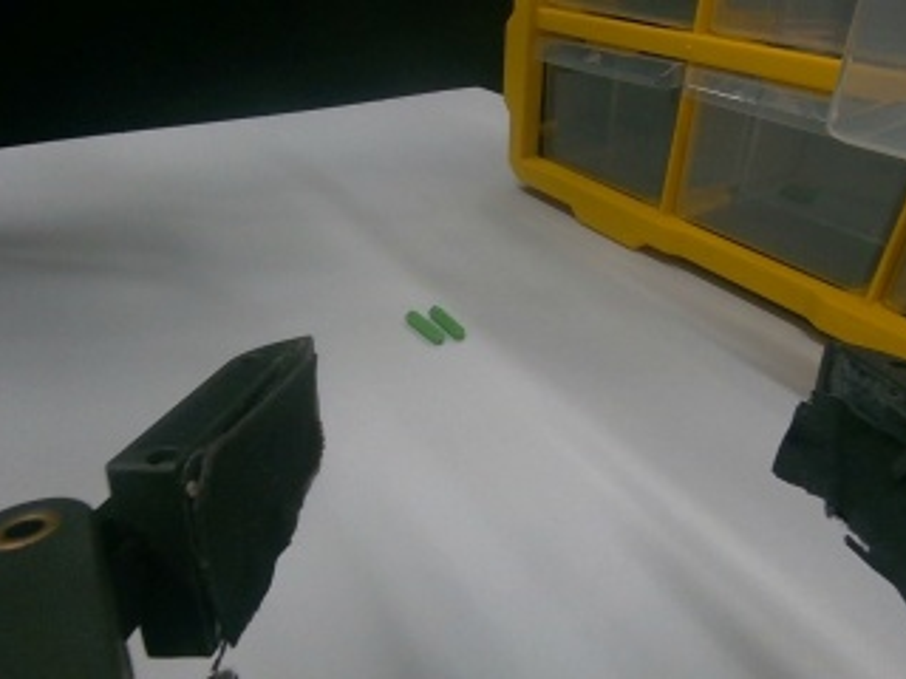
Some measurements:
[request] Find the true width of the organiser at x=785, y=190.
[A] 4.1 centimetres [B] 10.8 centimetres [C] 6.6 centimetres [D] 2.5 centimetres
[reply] [B] 10.8 centimetres
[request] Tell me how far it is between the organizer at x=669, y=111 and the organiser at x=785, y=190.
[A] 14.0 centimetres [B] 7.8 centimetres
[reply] [B] 7.8 centimetres
